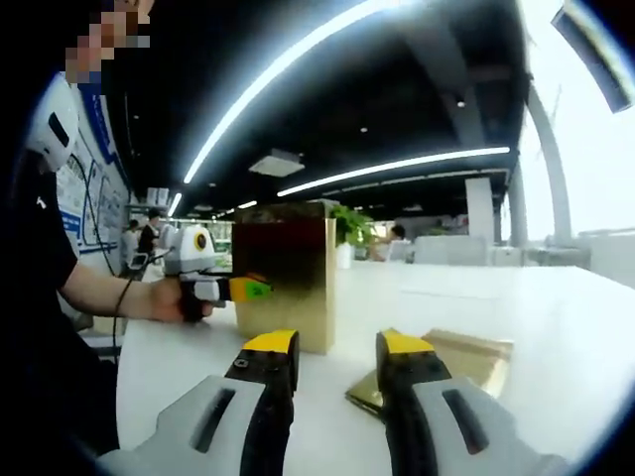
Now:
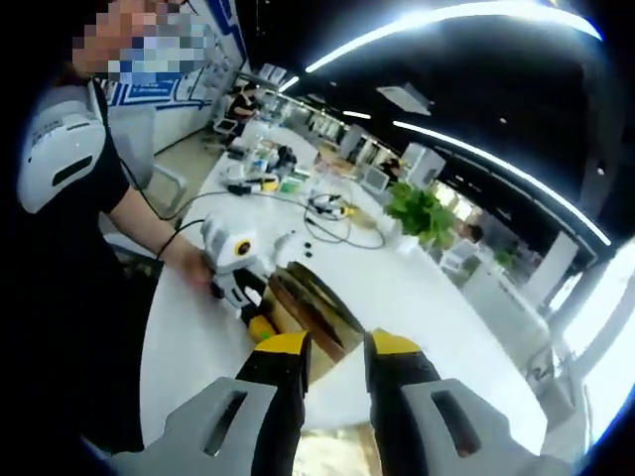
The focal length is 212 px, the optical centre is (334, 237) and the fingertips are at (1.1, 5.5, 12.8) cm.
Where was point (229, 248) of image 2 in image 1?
[188, 239]
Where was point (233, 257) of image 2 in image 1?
[194, 251]
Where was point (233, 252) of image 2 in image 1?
[193, 244]
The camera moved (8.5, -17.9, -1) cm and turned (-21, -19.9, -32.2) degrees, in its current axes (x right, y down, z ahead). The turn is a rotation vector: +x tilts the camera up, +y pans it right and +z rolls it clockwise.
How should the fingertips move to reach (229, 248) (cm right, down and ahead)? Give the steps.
Same point in image 1: (188, 239)
Lens distortion: too large to triangulate
Depth by eye: about 26.2 cm
Right of the camera: about -14.3 cm
Down from the camera: about 1.5 cm
Offset = (right, down, depth) - fingertips = (-14.3, 1.5, 26.2) - (1.1, 5.5, 12.8) = (-15.4, -4.0, 13.4) cm
Would the fingertips close on that exact spot? no
